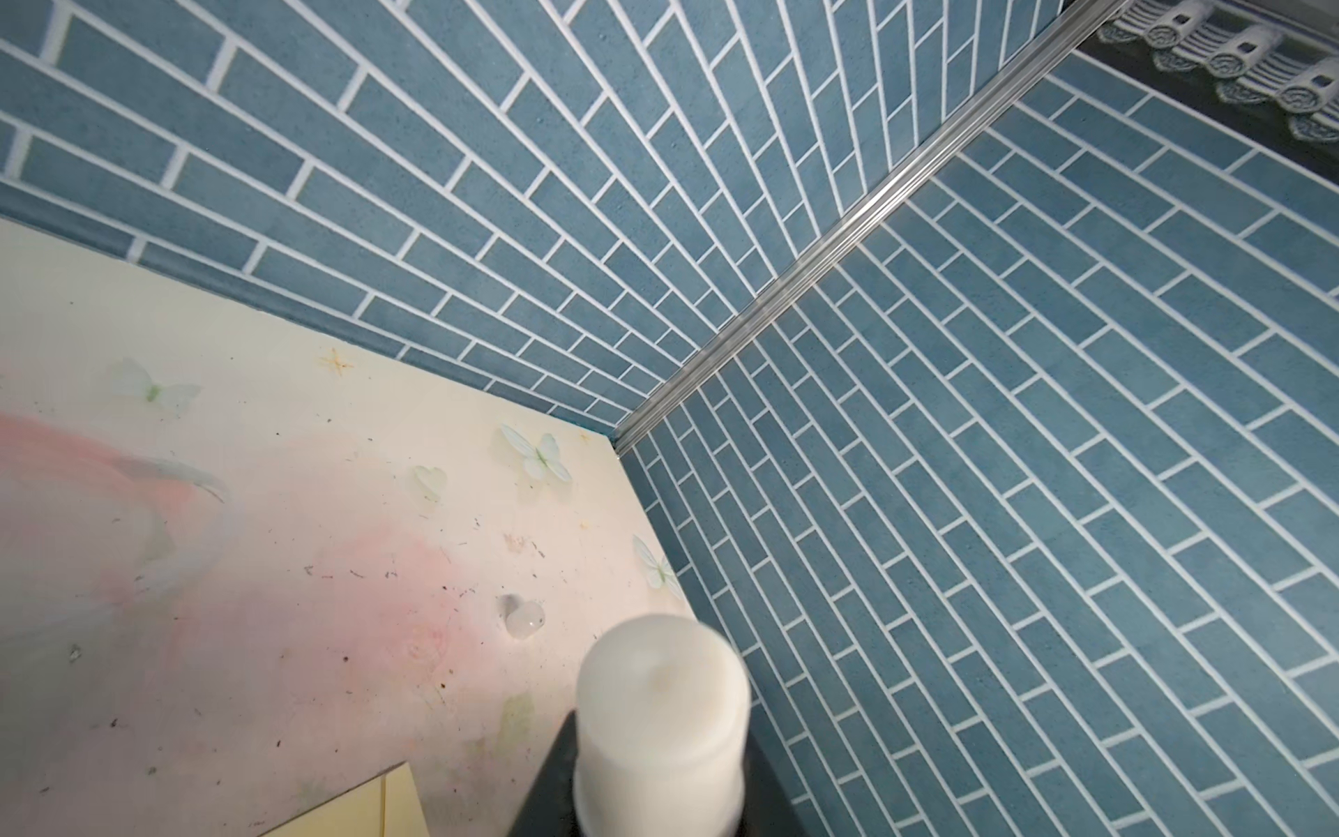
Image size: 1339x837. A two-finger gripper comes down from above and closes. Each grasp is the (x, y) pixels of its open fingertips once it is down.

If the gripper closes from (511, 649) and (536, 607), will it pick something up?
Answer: Yes

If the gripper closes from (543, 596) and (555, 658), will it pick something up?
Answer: No

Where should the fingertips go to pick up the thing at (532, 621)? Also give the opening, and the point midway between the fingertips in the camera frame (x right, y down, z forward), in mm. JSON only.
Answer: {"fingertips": [[507, 601], [536, 646]], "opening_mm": 46, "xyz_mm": [-118, 142, 429]}

